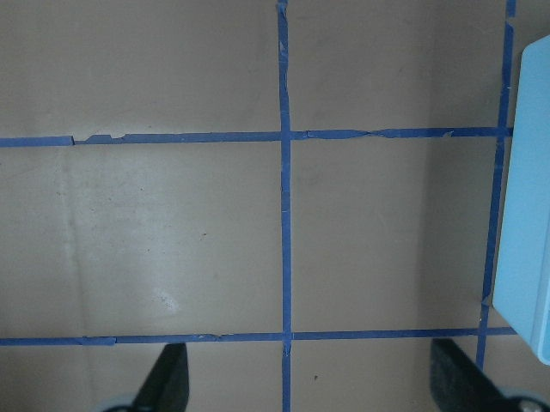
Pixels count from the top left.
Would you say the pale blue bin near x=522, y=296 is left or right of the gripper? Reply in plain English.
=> To grasp the pale blue bin near x=522, y=296, the jaws have to slide right.
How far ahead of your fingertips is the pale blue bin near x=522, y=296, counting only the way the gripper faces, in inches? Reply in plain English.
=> Depth-wise, along the approach, the pale blue bin near x=522, y=296 lies in front of the fingers by 9.8 inches.
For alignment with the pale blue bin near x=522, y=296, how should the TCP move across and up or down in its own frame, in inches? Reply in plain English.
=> The sideways and vertical offset from the gripper's axis to the pale blue bin near x=522, y=296 is 9.6 inches right and 2.5 inches down.
